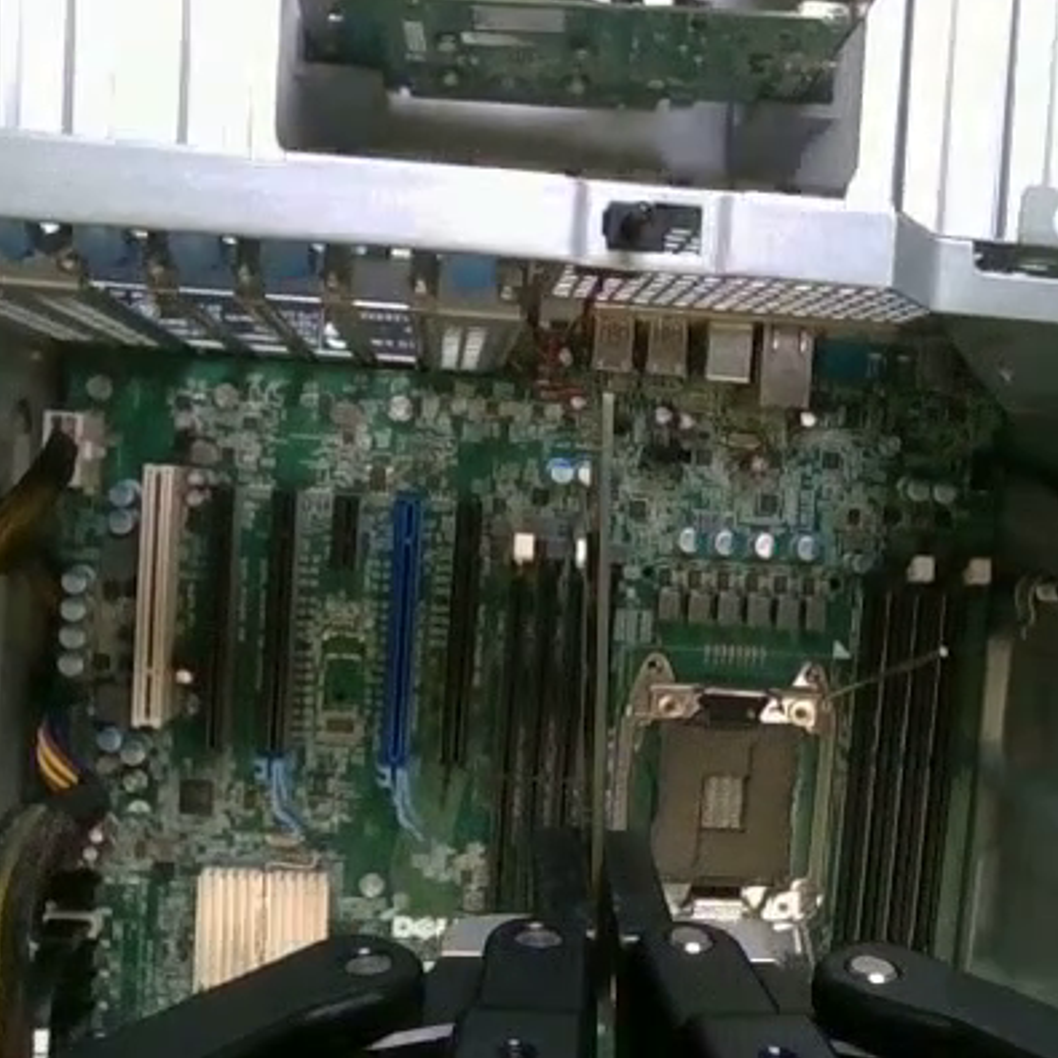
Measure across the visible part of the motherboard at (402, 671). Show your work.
Physical span ≈ 30.9 cm
Opposite edges: (56, 692), (949, 639)
Span in the image = √((949 − 56)² + (692 − 639)²) = 895 px
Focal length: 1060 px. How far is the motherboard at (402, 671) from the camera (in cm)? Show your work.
Depth = focal length × physical span ÷ span in the image = 1060 × 30.9 ÷ 895 = 36.6 cm
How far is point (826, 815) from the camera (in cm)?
37.6
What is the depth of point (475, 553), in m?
0.357
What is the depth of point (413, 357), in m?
0.330
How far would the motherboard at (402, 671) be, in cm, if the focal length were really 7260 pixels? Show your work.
Depth = focal length × physical span ÷ span in the image = 7260 × 30.9 ÷ 895 = 250.7 cm
